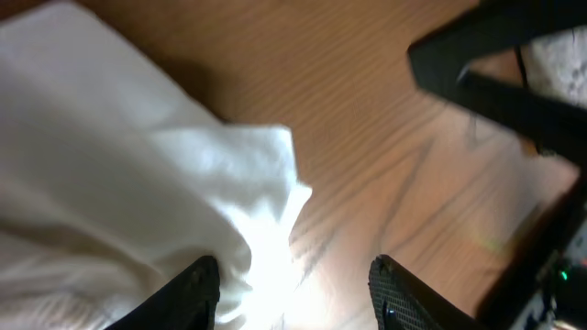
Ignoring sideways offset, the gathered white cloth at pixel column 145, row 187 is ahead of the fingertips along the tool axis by 5.4 cm.
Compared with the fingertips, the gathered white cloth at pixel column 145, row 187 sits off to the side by 7.2 cm to the left.
